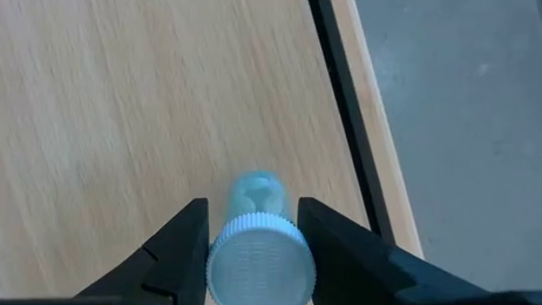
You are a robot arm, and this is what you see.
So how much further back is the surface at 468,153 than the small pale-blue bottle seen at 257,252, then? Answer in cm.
106.5 cm
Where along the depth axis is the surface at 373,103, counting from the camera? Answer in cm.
20.7 cm
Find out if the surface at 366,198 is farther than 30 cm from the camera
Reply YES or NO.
NO
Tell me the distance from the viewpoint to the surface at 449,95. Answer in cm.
113.0 cm
